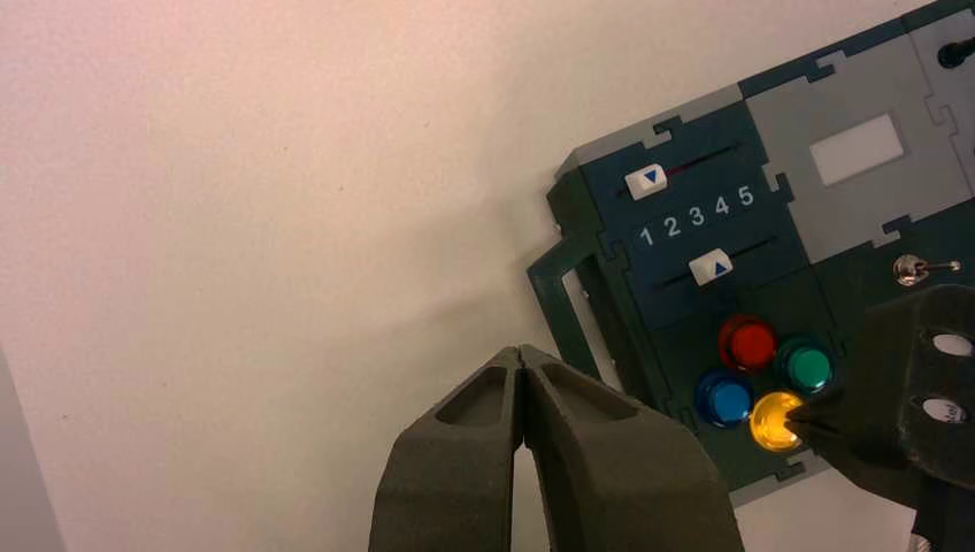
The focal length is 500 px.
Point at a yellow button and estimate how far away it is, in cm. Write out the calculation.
Location: (773, 420)
Edges: (776, 391), (776, 452)
Span in the image = 452 - 391 = 61 px
Real span ≈ 3.4 cm
Distance from the camera = focal length * real span / span in the image = 500 * 3.4 / 61 = 27.9 cm
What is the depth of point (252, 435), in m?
0.361
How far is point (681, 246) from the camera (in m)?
0.276
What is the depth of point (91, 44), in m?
0.361
